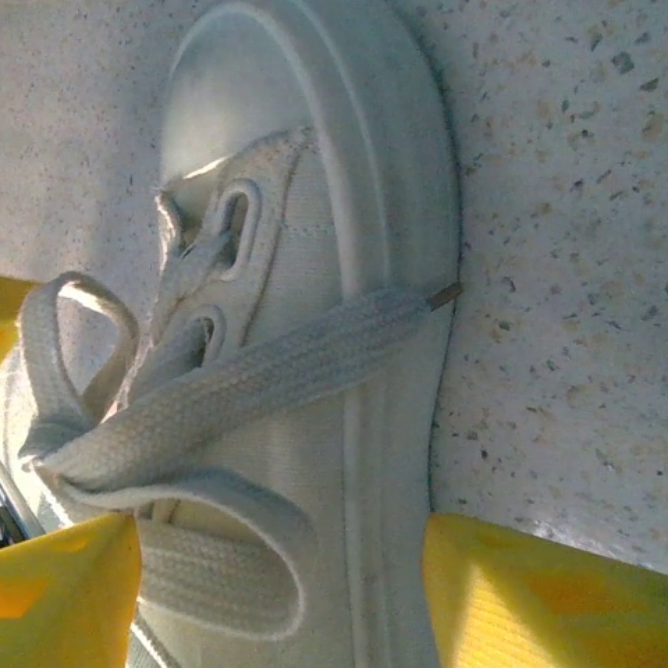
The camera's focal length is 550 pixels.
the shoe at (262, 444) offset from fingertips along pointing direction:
3 cm
